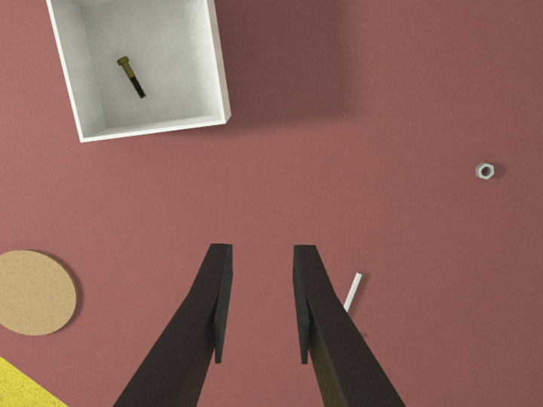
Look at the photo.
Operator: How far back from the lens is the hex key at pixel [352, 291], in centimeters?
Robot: 44.6 centimeters
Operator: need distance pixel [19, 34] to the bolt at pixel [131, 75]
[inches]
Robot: 3.8 inches
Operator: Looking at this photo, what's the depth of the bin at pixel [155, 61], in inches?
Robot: 15.3 inches
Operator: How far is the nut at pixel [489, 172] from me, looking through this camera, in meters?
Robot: 0.417 meters
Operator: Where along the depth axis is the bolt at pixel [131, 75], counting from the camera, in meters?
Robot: 0.385 meters
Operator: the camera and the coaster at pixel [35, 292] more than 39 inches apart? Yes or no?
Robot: no
